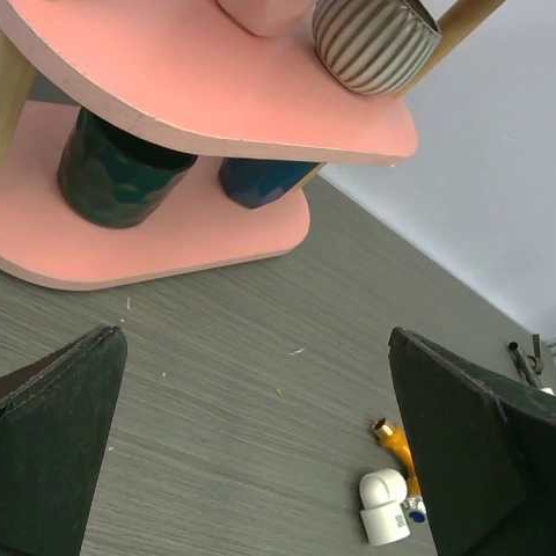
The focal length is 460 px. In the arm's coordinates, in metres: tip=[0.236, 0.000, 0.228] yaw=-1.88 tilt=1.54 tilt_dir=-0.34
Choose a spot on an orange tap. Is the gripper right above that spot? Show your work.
Orange tap: pixel (390, 437)
Spot straight below the gripper: (57, 477)
Offset right in the image ≈ 0.316 m
Offset up in the image ≈ 0.081 m
Image right, in the arm's axes = (cos(yaw), sin(yaw)) = (cos(-1.88), sin(-1.88)) = (-0.304, -0.953)
Image up, in the arm's axes = (-sin(yaw), cos(yaw)) = (0.953, -0.304)
Move = offset right * image right + offset up * image up = 0.316 * (-0.304, -0.953) + 0.081 * (0.953, -0.304) = (-0.019, -0.326) m
New position = tip + move = (0.236, 0.000) + (-0.019, -0.326) = (0.217, -0.326) m
Distance to move = sqrt((-0.019)^2 + (-0.326)^2) = 0.327 m
Lined up (within 0.02 m)? 0.327 >= 0.02, so no
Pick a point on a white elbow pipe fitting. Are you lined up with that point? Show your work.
White elbow pipe fitting: pixel (383, 489)
Spot straight below the gripper: (57, 477)
Offset right in the image ≈ 0.276 m
Offset up in the image ≈ 0.022 m, after correcting for the viewing angle (in raw pixels, the point is below the landing spot)
Image right, in the arm's axes = (cos(yaw), sin(yaw)) = (cos(-1.88), sin(-1.88)) = (-0.304, -0.953)
Image up, in the arm's axes = (-sin(yaw), cos(yaw)) = (0.953, -0.304)
Move = offset right * image right + offset up * image up = 0.276 * (-0.304, -0.953) + 0.022 * (0.953, -0.304) = (-0.063, -0.270) m
New position = tip + move = (0.236, 0.000) + (-0.063, -0.270) = (0.173, -0.270) m
Distance to move = sqrt((-0.063)^2 + (-0.270)^2) = 0.277 m
Lined up (within 0.02 m)? 0.277 >= 0.02, so no
